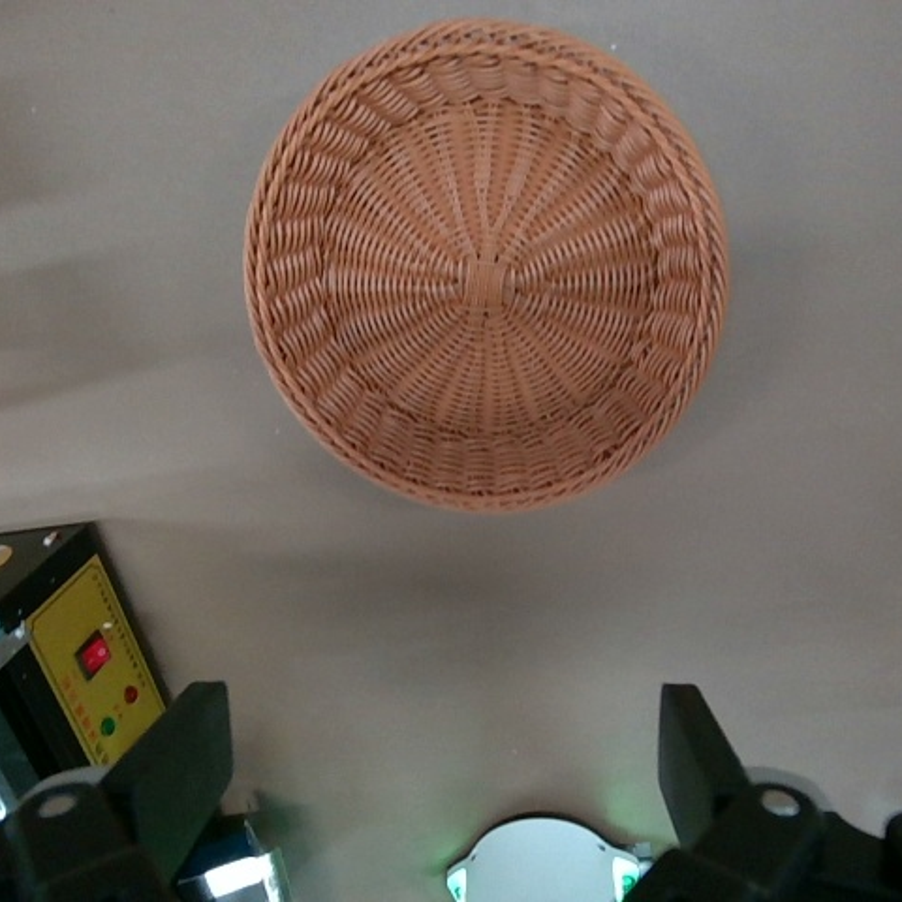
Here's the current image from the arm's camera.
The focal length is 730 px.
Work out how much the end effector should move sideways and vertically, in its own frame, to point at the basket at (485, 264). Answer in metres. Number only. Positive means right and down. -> 0.002, -0.127
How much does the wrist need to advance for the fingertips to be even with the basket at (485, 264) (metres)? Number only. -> 0.336
